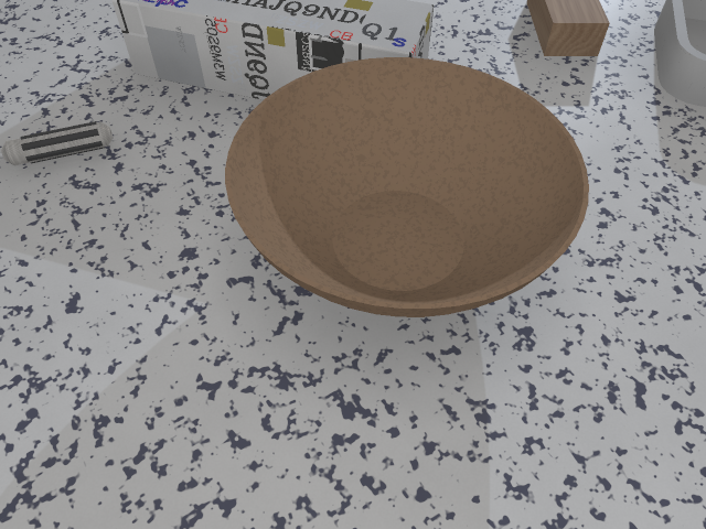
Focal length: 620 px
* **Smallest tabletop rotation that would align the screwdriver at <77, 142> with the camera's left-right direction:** 19°
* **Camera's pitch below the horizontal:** 52°
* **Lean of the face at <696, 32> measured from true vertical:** 90°
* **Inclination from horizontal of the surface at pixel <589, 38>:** 90°
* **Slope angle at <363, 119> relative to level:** 49°
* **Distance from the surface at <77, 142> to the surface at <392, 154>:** 151 millimeters
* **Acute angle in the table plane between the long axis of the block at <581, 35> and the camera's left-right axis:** 90°
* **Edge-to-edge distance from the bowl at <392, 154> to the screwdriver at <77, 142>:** 92 millimeters
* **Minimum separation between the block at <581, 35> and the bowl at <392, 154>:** 105 millimeters
